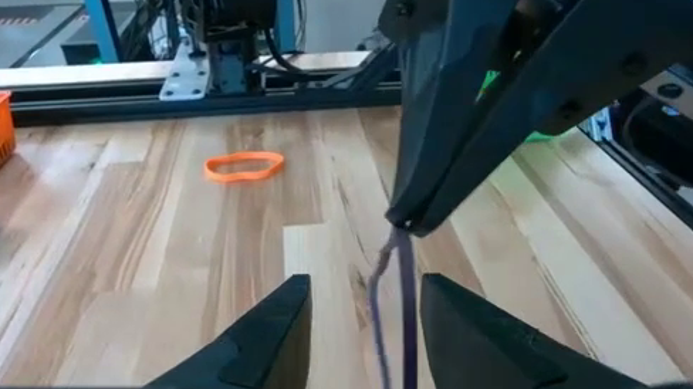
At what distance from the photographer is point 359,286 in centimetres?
31.1

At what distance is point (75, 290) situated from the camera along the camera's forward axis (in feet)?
0.99

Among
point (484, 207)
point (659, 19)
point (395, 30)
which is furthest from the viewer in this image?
point (484, 207)

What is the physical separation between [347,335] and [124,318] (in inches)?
5.63

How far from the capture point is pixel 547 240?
0.35 metres

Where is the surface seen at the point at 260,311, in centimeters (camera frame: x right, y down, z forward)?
(-1.5, 2.1, 8.1)

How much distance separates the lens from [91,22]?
55.77 inches

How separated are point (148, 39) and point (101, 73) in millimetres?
1629

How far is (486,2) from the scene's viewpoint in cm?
11.3

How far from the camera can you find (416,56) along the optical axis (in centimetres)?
14.4

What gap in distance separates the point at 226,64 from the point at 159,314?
0.30 metres

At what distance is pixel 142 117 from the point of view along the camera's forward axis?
50.3 centimetres

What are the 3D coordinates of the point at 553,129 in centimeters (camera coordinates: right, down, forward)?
(6.7, -2.1, 15.4)

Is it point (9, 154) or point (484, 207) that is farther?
point (9, 154)

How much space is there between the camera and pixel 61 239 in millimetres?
345

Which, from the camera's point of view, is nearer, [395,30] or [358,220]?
[395,30]

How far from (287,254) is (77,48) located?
197.7 centimetres
